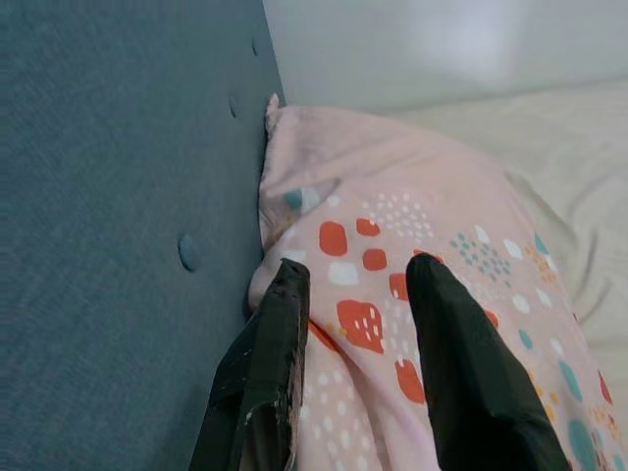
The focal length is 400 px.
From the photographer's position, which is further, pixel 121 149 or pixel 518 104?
pixel 518 104

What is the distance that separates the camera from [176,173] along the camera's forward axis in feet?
0.78

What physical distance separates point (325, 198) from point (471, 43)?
67.4 cm

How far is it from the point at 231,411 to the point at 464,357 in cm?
4.1

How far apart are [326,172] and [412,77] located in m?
0.56

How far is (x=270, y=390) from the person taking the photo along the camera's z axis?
0.07 meters

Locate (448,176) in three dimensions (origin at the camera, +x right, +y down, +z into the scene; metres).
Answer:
(0.141, -0.065, 0.437)

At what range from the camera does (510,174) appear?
709mm

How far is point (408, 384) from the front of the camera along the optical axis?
0.24m

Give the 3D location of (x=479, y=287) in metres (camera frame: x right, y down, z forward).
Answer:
(0.132, 0.042, 0.331)

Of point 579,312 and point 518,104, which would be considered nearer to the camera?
point 579,312

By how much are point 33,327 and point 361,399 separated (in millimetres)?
172

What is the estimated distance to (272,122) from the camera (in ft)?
1.79

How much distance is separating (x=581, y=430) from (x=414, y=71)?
770mm

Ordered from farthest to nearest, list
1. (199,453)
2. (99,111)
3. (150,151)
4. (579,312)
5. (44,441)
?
(579,312) → (150,151) → (99,111) → (44,441) → (199,453)

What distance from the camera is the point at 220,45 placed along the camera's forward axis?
1.275ft

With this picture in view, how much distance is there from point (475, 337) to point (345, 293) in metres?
0.21

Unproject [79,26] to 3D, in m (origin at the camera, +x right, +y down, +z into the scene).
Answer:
(-0.097, -0.085, 0.161)

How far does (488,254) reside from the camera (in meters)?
0.36

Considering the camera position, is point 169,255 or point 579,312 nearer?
point 169,255

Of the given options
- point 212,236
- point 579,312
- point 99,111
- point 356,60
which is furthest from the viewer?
point 356,60

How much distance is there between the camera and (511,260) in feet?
1.23

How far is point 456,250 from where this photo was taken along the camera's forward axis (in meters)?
0.36
